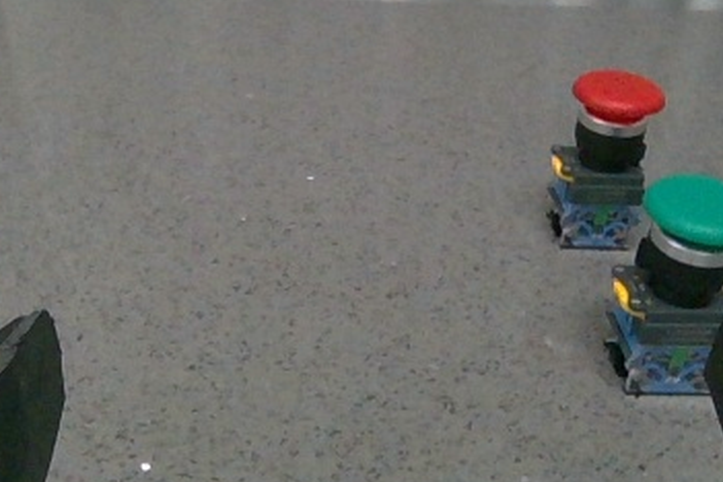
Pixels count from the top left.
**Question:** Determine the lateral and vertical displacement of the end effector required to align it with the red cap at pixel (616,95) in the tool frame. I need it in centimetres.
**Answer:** It's 12.6 centimetres to the right and 8.4 centimetres down.

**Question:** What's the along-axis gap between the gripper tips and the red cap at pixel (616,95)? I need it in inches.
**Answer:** 9.3 inches.

